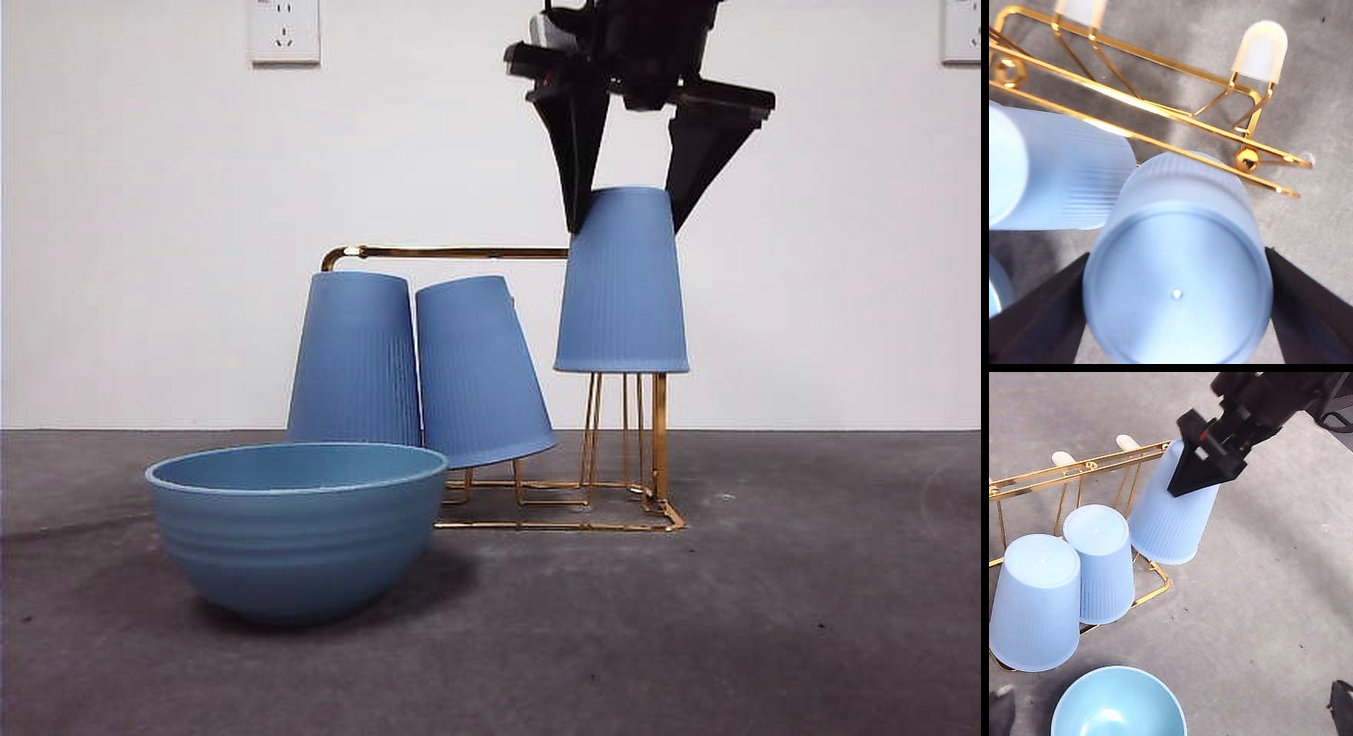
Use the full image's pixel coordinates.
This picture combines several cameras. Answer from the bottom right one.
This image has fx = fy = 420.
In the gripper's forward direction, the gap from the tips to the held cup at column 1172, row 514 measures 30.6 centimeters.
